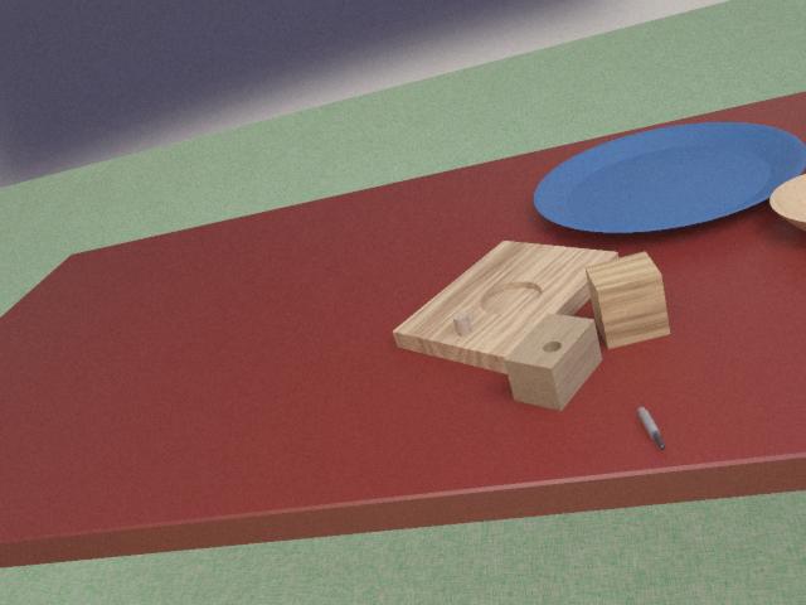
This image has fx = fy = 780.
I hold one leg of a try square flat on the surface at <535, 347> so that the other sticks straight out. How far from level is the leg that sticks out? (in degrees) 89 degrees
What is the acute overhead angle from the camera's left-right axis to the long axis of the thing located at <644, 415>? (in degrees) 86 degrees
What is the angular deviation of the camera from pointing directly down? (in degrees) 63 degrees
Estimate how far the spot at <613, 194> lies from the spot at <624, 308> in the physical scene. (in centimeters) 28 centimeters
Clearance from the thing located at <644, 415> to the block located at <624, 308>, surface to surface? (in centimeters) 8 centimeters
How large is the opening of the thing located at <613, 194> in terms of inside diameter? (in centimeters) 26 centimeters
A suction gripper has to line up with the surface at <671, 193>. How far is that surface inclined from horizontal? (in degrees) 0 degrees
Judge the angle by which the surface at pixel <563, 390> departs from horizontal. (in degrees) 89 degrees
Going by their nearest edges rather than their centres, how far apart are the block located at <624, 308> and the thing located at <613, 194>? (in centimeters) 10 centimeters
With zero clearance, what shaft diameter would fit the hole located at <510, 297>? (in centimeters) 5 centimeters
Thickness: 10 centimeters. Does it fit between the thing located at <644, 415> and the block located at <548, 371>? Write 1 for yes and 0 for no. 0
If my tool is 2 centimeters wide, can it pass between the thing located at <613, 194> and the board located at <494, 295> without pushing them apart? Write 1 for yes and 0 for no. 1
